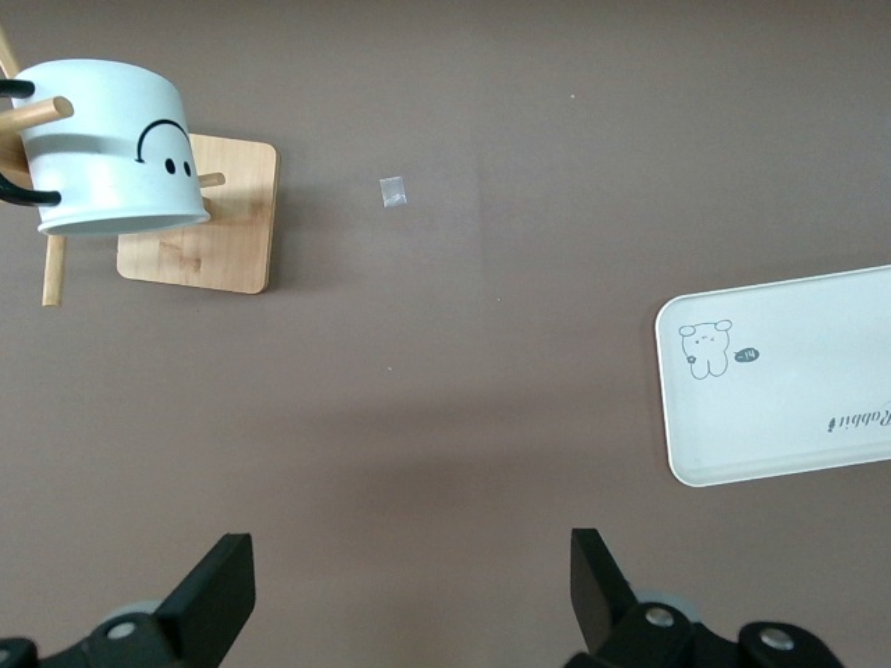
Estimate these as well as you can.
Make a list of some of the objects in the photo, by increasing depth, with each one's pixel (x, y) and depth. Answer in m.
- white mug: [124, 162]; 0.301 m
- wooden mug rack: [231, 251]; 0.572 m
- clear tape piece: [393, 194]; 0.578 m
- white rectangular tray: [788, 377]; 0.597 m

